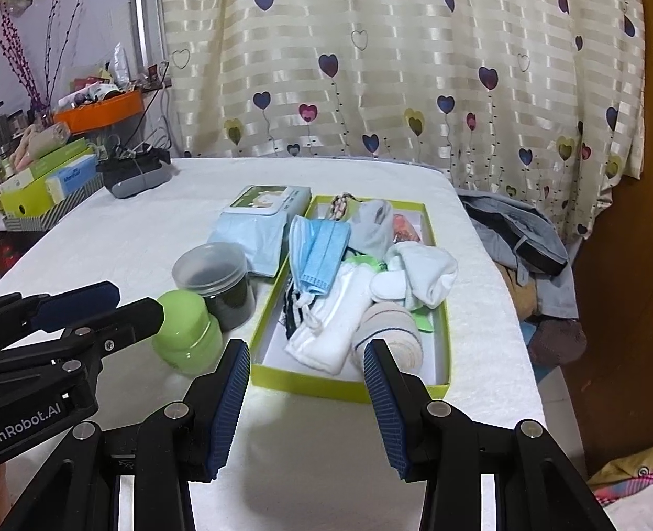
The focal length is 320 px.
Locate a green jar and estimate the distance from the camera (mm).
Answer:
(188, 332), 217 mm

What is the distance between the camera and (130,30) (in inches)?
26.31

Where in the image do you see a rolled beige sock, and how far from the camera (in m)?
[398, 329], 0.195 m

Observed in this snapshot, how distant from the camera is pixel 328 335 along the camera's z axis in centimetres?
24.4

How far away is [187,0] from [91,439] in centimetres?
87.1

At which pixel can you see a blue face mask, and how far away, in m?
(322, 251), 0.271 m

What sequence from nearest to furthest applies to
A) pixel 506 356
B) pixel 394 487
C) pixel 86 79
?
pixel 394 487 → pixel 506 356 → pixel 86 79

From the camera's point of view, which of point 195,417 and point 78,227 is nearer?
point 195,417

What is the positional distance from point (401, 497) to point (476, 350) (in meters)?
0.148

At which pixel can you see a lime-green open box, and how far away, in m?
(348, 390), 0.218 m

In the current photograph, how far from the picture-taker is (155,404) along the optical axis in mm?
220

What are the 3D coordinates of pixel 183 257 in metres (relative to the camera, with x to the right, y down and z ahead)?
(-0.135, -0.008, 0.284)

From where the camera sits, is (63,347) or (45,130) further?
(45,130)

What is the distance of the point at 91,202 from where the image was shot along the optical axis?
55.3 centimetres

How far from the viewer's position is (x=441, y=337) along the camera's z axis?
25.4cm

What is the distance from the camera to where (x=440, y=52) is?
614 millimetres

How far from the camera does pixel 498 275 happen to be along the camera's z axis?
0.345 m

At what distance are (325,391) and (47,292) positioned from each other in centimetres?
40.2

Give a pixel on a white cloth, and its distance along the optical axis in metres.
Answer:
(332,329), 0.246 metres

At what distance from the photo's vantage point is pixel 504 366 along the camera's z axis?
0.810ft

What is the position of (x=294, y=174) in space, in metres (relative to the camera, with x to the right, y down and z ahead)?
(-0.059, -0.170, 0.584)

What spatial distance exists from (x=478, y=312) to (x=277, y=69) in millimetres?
713
